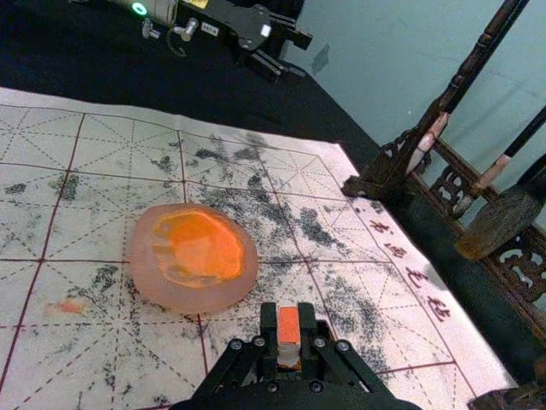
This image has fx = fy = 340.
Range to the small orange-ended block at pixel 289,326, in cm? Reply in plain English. Somewhere near 14.2 cm.
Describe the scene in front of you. A white practice sheet with red grid lines and dark smudges is spread over a black surface, with a round translucent dish holding something orange on it. My black gripper is at the bottom with a small orange and white piece between its fingers. A dark carved stand with hanging brushes is on the right, and part of another robotic device is at the top against a pale blue wall.
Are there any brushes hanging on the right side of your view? Yes, brushes are hanging from a dark carved stand on the right.
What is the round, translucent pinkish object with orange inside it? A small dish with orange contents
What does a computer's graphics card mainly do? It processes and renders the images that are shown on the display.
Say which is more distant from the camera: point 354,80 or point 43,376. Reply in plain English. Point 354,80 sits farther back.
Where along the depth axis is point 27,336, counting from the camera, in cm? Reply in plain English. Around 18.2 cm.
